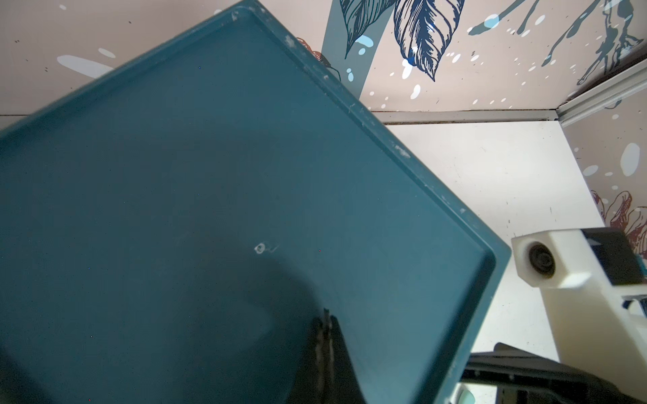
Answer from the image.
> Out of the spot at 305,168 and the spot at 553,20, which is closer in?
the spot at 305,168
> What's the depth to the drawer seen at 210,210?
approximately 0.099 meters
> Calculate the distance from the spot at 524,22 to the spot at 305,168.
approximately 0.467 meters
